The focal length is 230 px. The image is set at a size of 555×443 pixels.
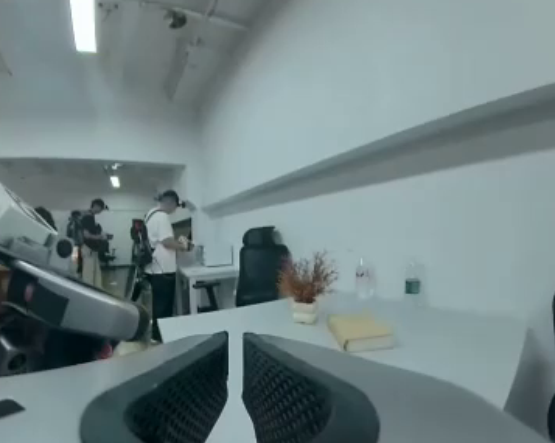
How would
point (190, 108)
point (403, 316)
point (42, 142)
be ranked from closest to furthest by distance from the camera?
point (403, 316) → point (42, 142) → point (190, 108)

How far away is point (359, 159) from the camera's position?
1.23m

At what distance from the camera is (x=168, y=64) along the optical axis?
240.3 centimetres

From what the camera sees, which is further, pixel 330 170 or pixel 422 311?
pixel 330 170

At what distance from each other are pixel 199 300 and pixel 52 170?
4453 mm

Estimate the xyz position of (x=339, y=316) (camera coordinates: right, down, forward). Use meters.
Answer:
(0.222, 0.328, 0.791)

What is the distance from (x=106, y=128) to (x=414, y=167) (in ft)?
10.80

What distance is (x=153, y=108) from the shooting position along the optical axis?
278.2cm

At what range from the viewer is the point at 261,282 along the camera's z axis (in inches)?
68.15

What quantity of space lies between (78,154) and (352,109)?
306.1 cm

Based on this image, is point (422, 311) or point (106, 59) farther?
point (106, 59)

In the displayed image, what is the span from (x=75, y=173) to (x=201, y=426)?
18.416 ft

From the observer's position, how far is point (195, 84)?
8.784 ft

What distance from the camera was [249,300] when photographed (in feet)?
4.74

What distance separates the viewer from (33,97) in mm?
1840

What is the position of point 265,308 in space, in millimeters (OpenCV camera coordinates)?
(-50, 399, 1042)

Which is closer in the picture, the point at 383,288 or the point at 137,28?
the point at 383,288

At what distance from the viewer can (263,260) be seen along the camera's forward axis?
5.781ft

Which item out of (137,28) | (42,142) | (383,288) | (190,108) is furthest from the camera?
(190,108)

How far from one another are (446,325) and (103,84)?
13.112ft

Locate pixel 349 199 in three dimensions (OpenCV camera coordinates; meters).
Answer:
(0.399, -0.120, 1.306)

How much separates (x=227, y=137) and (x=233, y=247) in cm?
117.6

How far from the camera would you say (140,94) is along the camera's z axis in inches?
105.39
